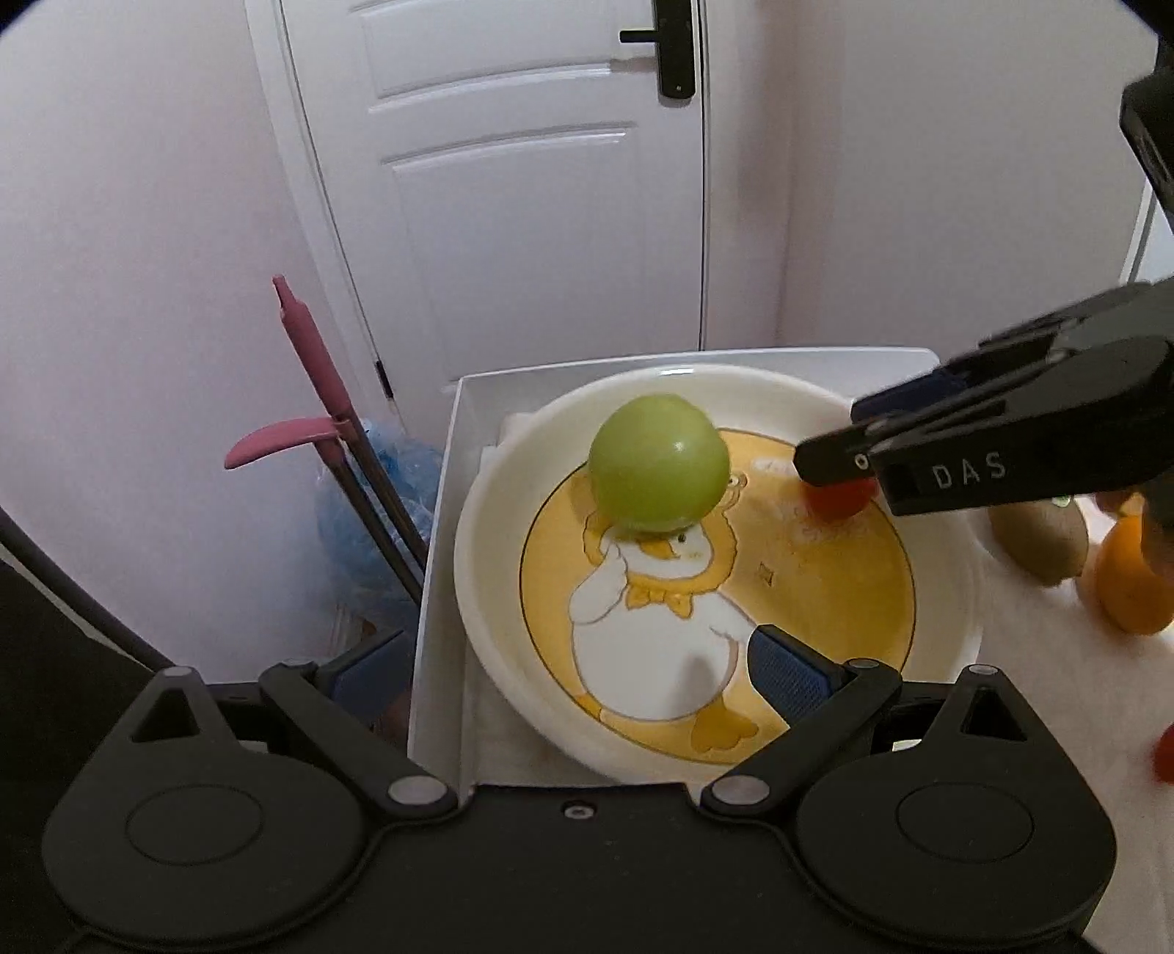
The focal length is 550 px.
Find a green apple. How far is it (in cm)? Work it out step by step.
Location: (658, 463)
Edge pixels: (644, 395), (673, 534)
Size in the image = √((673 - 644)² + (534 - 395)²) = 142 px
True size ≈ 5.5 cm
Depth = focal length · true size / size in the image = 550 · 5.5 / 142 = 21.3 cm
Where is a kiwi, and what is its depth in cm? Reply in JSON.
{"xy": [1038, 539], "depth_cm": 18.4}
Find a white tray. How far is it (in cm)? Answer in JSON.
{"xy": [440, 585], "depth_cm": 18.2}
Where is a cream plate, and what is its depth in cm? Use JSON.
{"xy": [484, 585], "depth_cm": 18.8}
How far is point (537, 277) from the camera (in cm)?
109.0
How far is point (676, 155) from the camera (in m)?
0.898
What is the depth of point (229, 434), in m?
0.706
